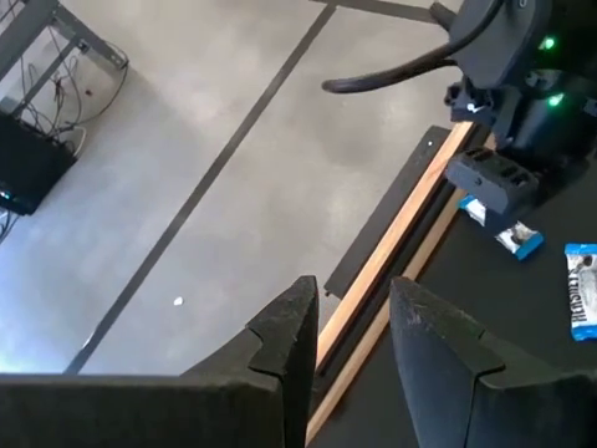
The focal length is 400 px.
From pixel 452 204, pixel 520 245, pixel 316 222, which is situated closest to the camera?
pixel 520 245

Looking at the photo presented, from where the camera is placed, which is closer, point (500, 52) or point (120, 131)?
point (500, 52)

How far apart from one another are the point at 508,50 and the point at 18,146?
2.706 m

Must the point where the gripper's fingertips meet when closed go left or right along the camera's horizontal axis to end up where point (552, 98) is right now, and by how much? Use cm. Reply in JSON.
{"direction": "right", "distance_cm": 14.4}

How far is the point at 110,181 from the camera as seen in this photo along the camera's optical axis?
7.538 feet

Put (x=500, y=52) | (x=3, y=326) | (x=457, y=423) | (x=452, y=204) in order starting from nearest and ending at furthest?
1. (x=457, y=423)
2. (x=500, y=52)
3. (x=452, y=204)
4. (x=3, y=326)

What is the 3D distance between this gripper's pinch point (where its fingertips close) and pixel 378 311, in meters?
0.359

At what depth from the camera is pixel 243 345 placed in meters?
0.068

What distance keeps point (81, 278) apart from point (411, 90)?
1819 mm

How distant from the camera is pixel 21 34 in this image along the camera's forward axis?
2268 mm

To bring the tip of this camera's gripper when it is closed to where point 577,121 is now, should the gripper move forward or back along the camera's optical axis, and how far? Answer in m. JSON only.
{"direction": "forward", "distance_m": 0.143}

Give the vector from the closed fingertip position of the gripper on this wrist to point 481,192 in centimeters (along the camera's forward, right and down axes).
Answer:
(15.2, 10.6, -4.1)

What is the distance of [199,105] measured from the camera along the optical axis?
220.5cm

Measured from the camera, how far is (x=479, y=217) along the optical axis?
0.432 meters

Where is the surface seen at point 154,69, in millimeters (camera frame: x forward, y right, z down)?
(2543, -886, -960)

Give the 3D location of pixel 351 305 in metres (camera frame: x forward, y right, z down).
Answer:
(0.457, 0.061, 0.093)

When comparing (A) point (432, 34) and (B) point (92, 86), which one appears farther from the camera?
(B) point (92, 86)

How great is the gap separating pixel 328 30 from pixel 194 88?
0.815 m

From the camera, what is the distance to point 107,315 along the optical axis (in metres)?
1.901

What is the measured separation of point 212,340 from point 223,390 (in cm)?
164.5

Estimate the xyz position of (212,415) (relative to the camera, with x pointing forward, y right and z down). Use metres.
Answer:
(0.035, -0.007, 0.017)

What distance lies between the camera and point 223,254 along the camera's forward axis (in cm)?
173.0

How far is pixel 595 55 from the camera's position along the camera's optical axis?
221 mm

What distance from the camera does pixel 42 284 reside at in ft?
7.244

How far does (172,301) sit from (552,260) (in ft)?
5.283

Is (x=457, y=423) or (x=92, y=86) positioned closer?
(x=457, y=423)

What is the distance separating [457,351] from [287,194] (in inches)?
64.46
